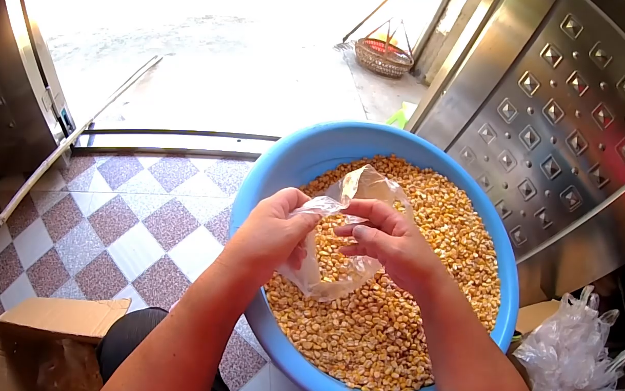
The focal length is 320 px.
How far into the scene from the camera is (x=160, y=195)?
91.7 cm

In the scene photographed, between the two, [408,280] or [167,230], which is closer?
[408,280]

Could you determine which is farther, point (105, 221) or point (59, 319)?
point (105, 221)

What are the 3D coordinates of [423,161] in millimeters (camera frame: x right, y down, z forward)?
(200, -65, 546)

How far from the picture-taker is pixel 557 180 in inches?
23.11

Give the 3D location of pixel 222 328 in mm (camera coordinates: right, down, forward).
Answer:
(-86, 126, 273)

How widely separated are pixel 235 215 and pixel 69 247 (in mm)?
723

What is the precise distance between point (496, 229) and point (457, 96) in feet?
1.503

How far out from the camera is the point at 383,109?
1.774 meters

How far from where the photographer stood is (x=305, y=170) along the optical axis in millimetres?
503

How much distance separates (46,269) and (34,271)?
0.050 meters

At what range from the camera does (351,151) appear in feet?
1.757

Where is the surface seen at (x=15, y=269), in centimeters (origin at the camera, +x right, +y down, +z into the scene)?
(-90.5, 19.3, 61.7)

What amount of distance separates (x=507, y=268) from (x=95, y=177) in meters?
1.159

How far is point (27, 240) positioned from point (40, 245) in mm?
65

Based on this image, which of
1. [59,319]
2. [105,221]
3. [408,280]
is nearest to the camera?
[408,280]

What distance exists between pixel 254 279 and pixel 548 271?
32.63 inches

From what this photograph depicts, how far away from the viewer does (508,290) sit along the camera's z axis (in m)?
0.426

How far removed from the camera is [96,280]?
27.67 inches

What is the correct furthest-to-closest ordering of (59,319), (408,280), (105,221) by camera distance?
(105,221) → (59,319) → (408,280)

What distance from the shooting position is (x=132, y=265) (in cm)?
76.4

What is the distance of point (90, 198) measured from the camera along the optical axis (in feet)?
2.730
